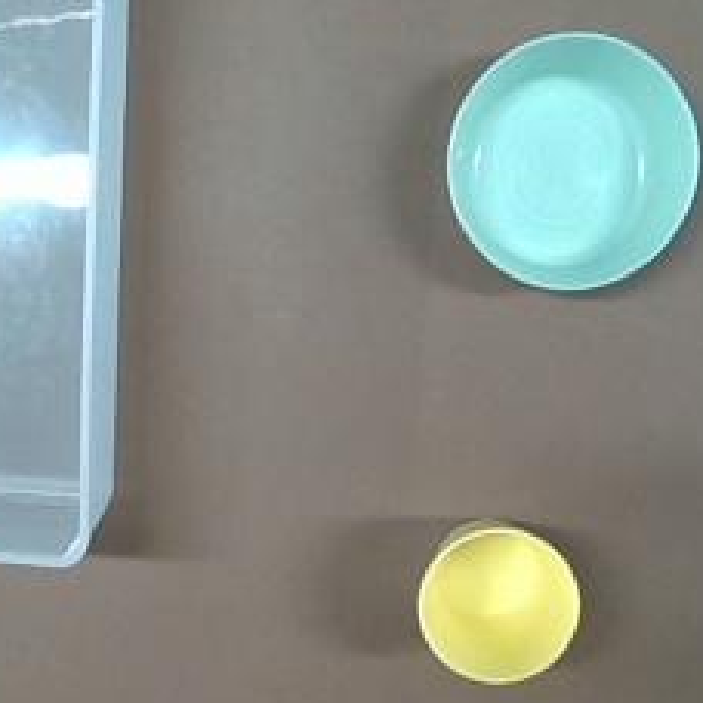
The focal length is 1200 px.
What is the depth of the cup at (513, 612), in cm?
63.9
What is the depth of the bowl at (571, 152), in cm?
57.0
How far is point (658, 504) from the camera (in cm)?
64.3
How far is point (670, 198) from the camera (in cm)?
59.5
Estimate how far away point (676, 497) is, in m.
0.642
